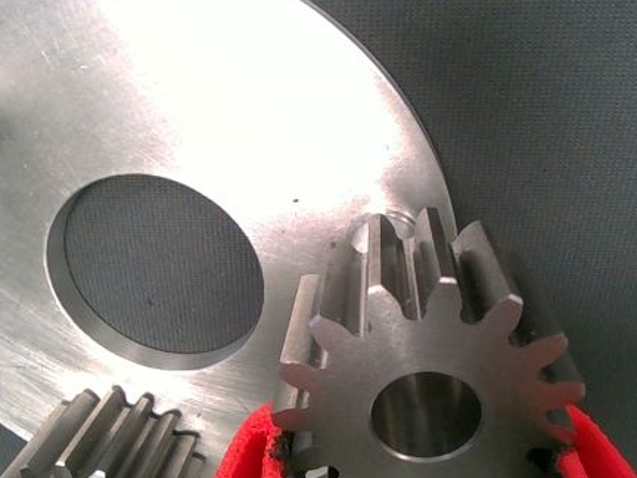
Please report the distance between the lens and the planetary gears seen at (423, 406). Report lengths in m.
0.081
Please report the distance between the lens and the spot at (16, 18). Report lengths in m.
0.113
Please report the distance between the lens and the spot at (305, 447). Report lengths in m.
0.077
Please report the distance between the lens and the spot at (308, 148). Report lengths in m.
0.115
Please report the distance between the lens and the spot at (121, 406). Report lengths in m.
0.146
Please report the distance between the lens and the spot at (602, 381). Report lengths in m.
0.135
